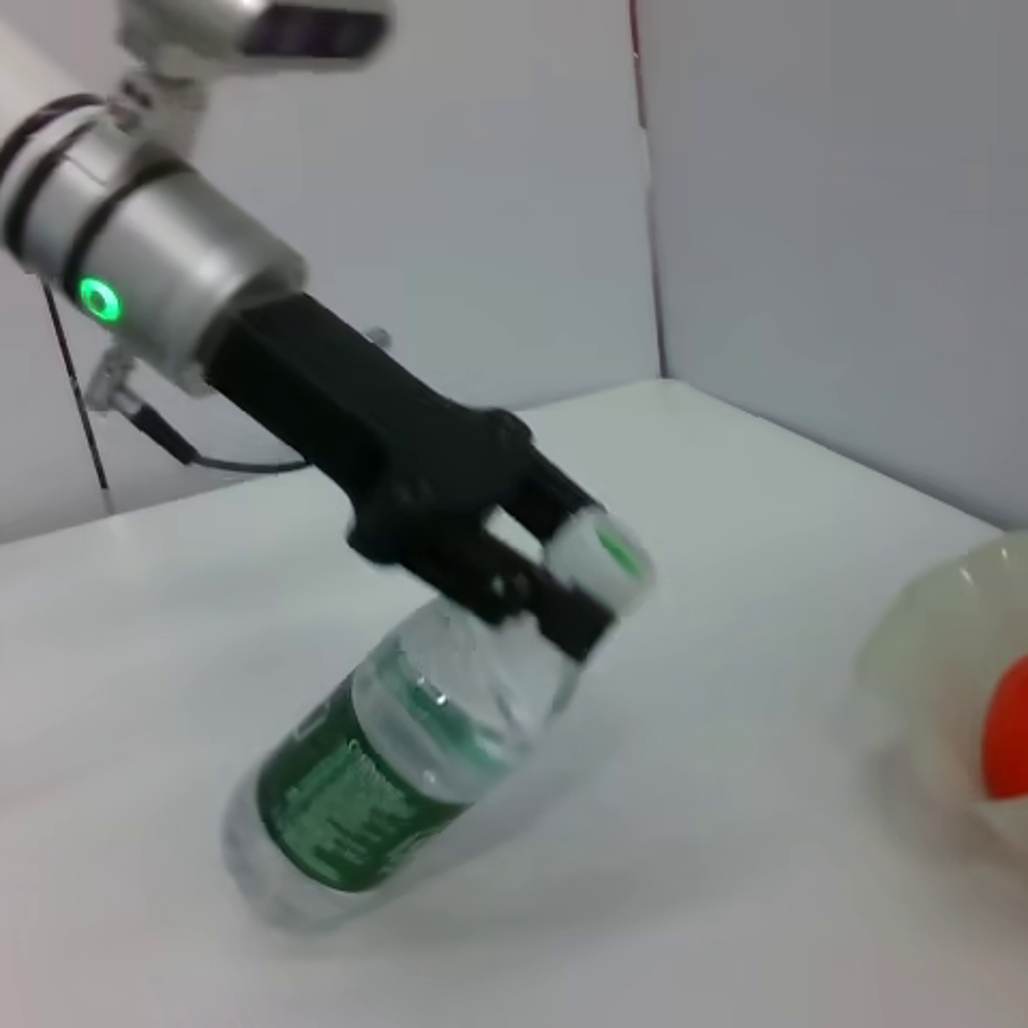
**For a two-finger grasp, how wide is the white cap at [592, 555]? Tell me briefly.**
The span of the white cap at [592, 555] from edge to edge is 3.4 centimeters.

